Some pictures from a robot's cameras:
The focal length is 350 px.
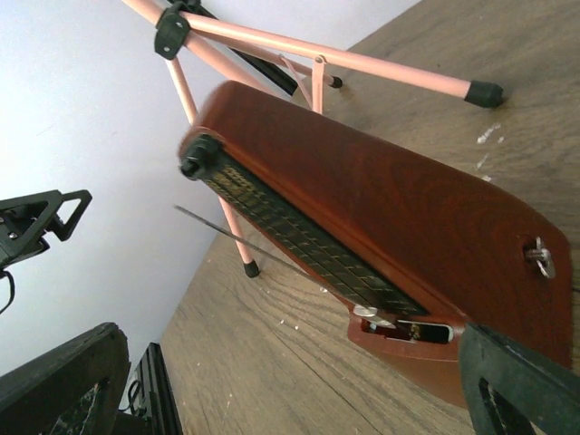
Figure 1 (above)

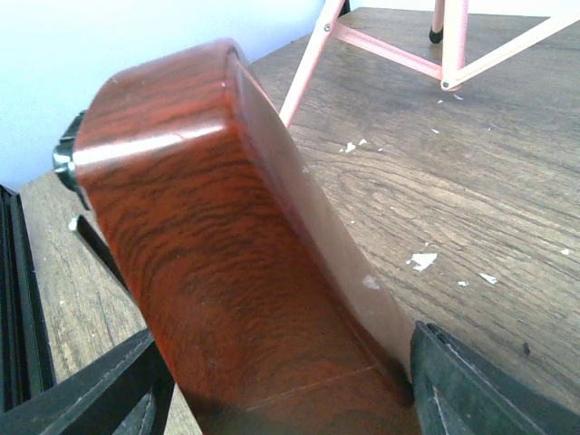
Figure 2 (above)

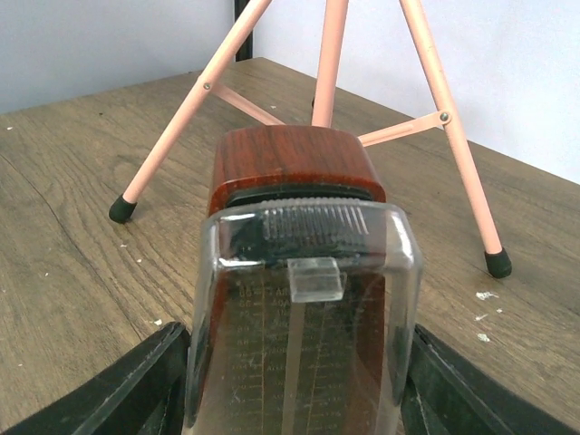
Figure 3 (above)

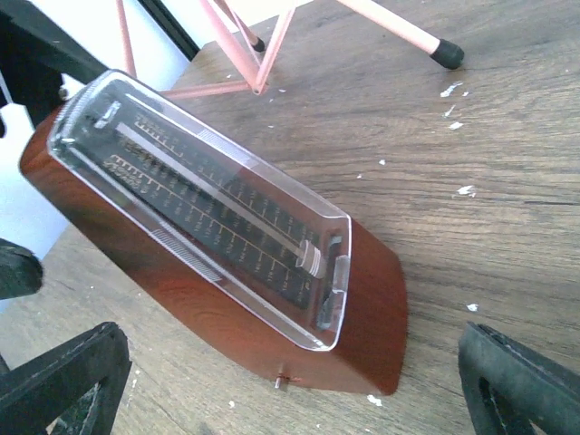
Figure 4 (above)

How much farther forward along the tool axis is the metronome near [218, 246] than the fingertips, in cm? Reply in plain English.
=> Roughly 5.1 cm.
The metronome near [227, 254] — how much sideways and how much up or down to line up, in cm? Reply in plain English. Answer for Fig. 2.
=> Needs 1.2 cm left and 3.8 cm up to point at the metronome near [227, 254].
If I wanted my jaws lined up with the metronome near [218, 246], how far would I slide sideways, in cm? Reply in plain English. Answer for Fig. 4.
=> 3.0 cm left to line up with the metronome near [218, 246].
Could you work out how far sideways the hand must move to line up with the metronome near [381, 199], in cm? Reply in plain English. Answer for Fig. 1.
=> Should be 3.4 cm right.
